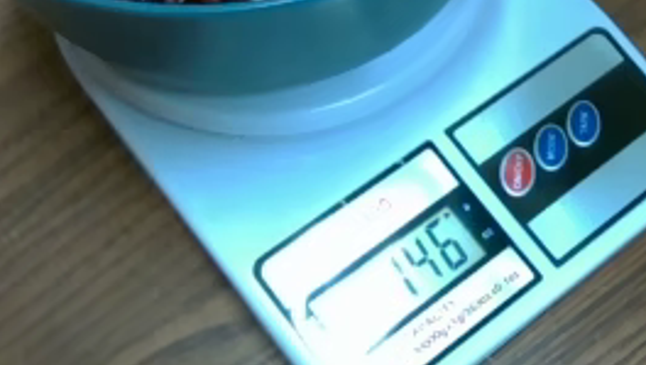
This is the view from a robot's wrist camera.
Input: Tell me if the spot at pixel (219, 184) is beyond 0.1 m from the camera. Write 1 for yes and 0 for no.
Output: 1
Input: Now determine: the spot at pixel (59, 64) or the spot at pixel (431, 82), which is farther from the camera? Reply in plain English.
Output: Probably the spot at pixel (59, 64).
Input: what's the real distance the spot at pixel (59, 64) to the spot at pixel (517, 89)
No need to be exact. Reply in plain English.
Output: The distance is about 0.16 m.
